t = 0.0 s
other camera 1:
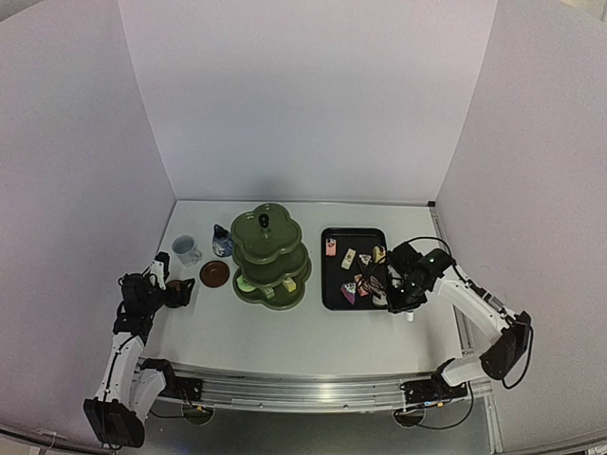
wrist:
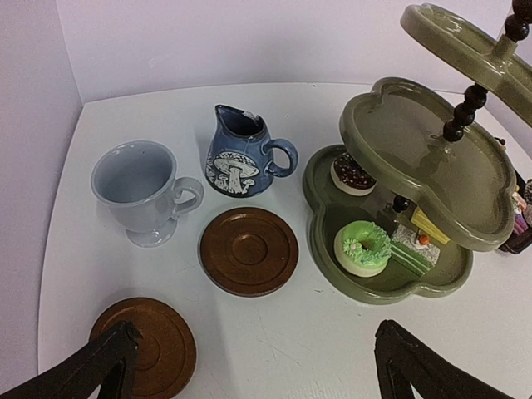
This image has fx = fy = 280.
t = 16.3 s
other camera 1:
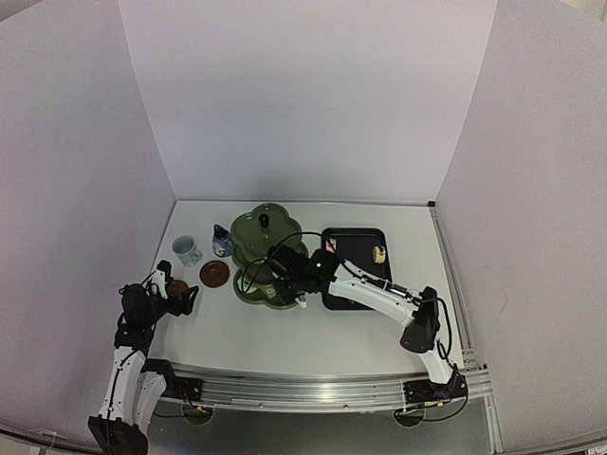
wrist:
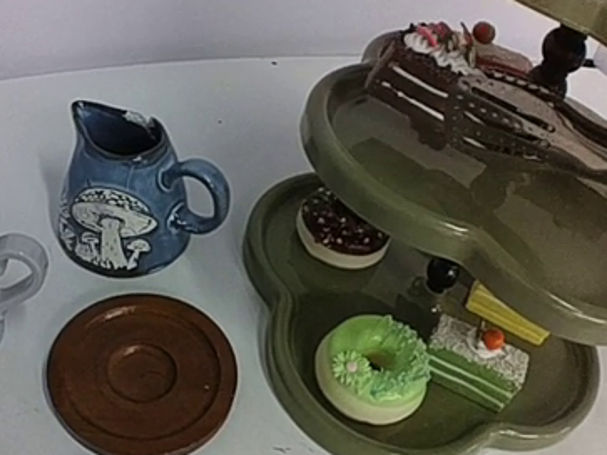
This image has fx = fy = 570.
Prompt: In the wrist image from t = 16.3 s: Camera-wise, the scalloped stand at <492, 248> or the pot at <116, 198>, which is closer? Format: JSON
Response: {"result": "scalloped stand"}

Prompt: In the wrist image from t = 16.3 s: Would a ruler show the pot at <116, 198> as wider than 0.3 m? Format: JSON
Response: {"result": false}

